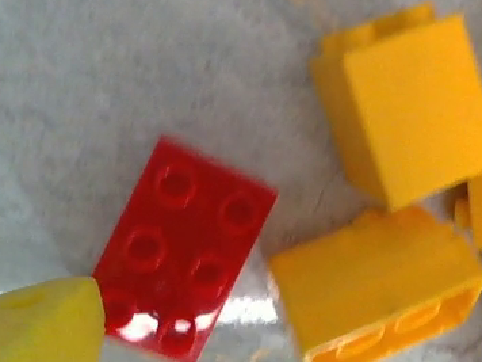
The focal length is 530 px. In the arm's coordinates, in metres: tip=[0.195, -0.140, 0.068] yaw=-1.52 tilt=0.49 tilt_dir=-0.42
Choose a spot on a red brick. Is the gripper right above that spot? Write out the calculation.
Red brick: at (182, 250)
Going straight down, the gripper lands at: (261, 251)
Offset right in the image ~ -0.019 m
Offset up in the image ~ 0.002 m
Image right, in the arm's axes = (cos(yaw), sin(yaw)) = (cos(-1.52), sin(-1.52)) = (0.051, -0.999)
Image up, in the arm's axes = (-sin(yaw), cos(yaw)) = (0.999, 0.051)
Move = offset right * image right + offset up * image up = -0.019 * (0.051, -0.999) + 0.002 * (0.999, 0.051) = (0.001, 0.019) m
Goal = tip + move = (0.195, -0.140) + (0.001, 0.019) = (0.196, -0.121) m
Distance to move = sqrt(0.001**2 + 0.019**2) = 0.019 m
Lined up (within 0.02 m)? 0.019 < 0.02, so yes
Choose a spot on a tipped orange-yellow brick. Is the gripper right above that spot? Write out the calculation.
Tipped orange-yellow brick: at (378, 290)
Going straight down, the gripper lands at: (261, 251)
Offset right in the image ~ 0.025 m
Offset up in the image ~ -0.007 m
Image right, in the arm's axes = (cos(yaw), sin(yaw)) = (cos(-1.52), sin(-1.52)) = (0.051, -0.999)
Image up, in the arm's axes = (-sin(yaw), cos(yaw)) = (0.999, 0.051)
Move = offset right * image right + offset up * image up = 0.025 * (0.051, -0.999) + (-0.007) * (0.999, 0.051) = (-0.006, -0.025) m
Goal = tip + move = (0.195, -0.140) + (-0.006, -0.025) = (0.189, -0.165) m
Distance to move = sqrt((-0.006)**2 + (-0.025)**2) = 0.026 m
Lined up (within 0.02 m)? 0.026 >= 0.02, so no
